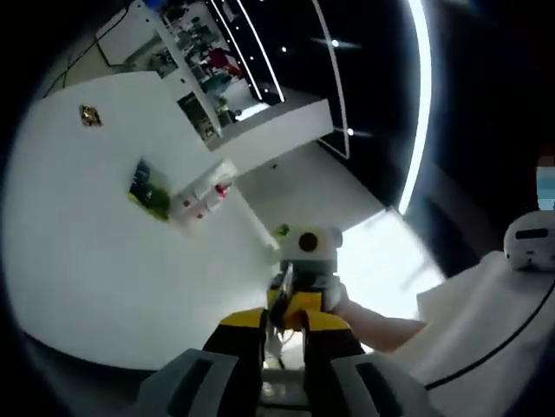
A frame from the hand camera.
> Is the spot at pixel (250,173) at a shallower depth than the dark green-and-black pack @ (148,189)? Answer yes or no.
no
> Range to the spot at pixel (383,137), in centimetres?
222.1cm
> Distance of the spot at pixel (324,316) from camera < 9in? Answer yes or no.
yes
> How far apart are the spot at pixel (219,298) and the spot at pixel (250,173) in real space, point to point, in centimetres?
362.4cm
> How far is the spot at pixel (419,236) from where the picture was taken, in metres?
2.376m
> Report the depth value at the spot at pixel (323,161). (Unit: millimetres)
3531mm
